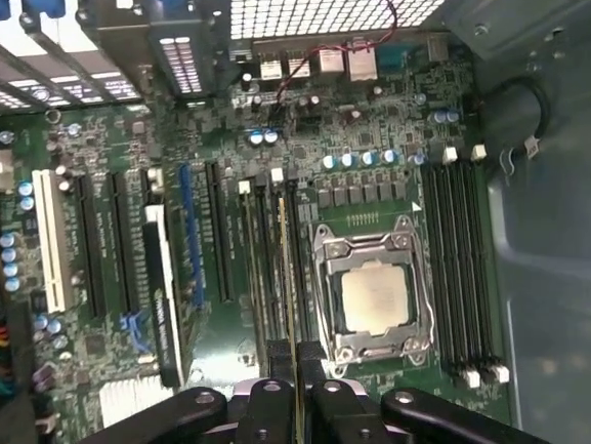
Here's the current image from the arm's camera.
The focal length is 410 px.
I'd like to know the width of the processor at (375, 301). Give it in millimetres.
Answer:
Approximately 45 millimetres.
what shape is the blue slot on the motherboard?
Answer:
Long, narrow and straight
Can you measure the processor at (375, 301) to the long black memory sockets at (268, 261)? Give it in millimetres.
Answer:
Just about 75 millimetres.
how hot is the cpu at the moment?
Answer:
I can't tell the CPU's temperature from a photo.
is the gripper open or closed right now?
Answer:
Closed on something thin
